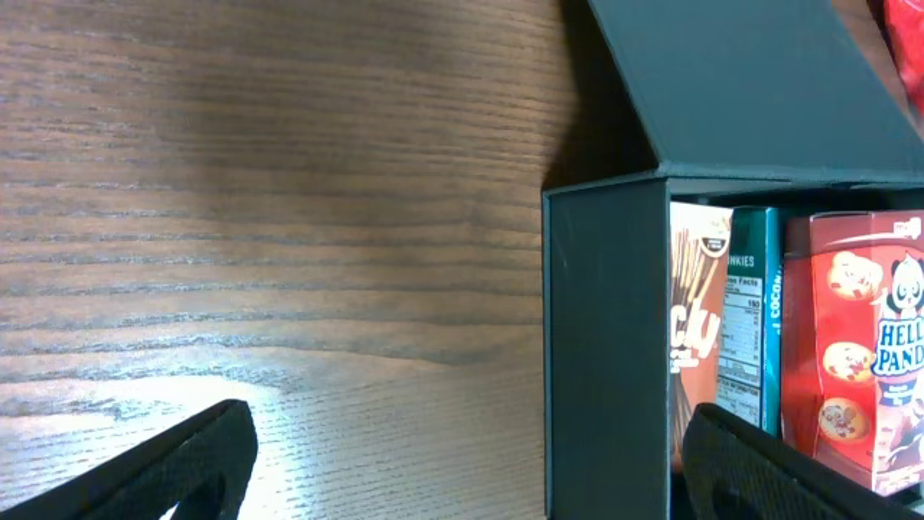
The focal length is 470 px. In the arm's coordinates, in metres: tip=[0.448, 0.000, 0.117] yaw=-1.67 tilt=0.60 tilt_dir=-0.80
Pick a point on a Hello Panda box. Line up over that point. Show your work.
Hello Panda box: pixel (852, 395)
Going straight down, the gripper lands at: (351, 331)
Gap right in the image ~ 0.222 m
Gap up in the image ~ -0.031 m
Image right, in the arm's axes = (cos(yaw), sin(yaw)) = (cos(-1.67), sin(-1.67)) = (-0.099, -0.995)
Image up, in the arm's axes = (-sin(yaw), cos(yaw)) = (0.995, -0.099)
Move = gap right * image right + gap up * image up = 0.222 * (-0.099, -0.995) + (-0.031) * (0.995, -0.099) = (-0.053, -0.218) m
New position = tip + move = (0.448, 0.000) + (-0.053, -0.218) = (0.395, -0.218) m
Distance to move = sqrt((-0.053)**2 + (-0.218)**2) = 0.224 m
Already lined up (within 0.02 m)? 0.224 >= 0.02, so no
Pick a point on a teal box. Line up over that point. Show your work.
Teal box: pixel (748, 356)
Going straight down, the gripper lands at: (351, 331)
Gap right in the image ~ 0.211 m
Gap up in the image ~ -0.020 m
Image right, in the arm's axes = (cos(yaw), sin(yaw)) = (cos(-1.67), sin(-1.67)) = (-0.099, -0.995)
Image up, in the arm's axes = (-sin(yaw), cos(yaw)) = (0.995, -0.099)
Move = gap right * image right + gap up * image up = 0.211 * (-0.099, -0.995) + (-0.020) * (0.995, -0.099) = (-0.041, -0.208) m
New position = tip + move = (0.448, 0.000) + (-0.041, -0.208) = (0.407, -0.208) m
Distance to move = sqrt((-0.041)**2 + (-0.208)**2) = 0.212 m
Already lined up (within 0.02 m)? 0.212 >= 0.02, so no
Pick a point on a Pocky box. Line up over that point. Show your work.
Pocky box: pixel (700, 223)
Going straight down, the gripper lands at: (351, 331)
Gap right in the image ~ 0.173 m
Gap up in the image ~ 0.052 m
Image right, in the arm's axes = (cos(yaw), sin(yaw)) = (cos(-1.67), sin(-1.67)) = (-0.099, -0.995)
Image up, in the arm's axes = (-sin(yaw), cos(yaw)) = (0.995, -0.099)
Move = gap right * image right + gap up * image up = 0.173 * (-0.099, -0.995) + 0.052 * (0.995, -0.099) = (0.035, -0.177) m
New position = tip + move = (0.448, 0.000) + (0.035, -0.177) = (0.483, -0.177) m
Distance to move = sqrt(0.035**2 + (-0.177)**2) = 0.180 m
Already lined up (within 0.02 m)? 0.180 >= 0.02, so no
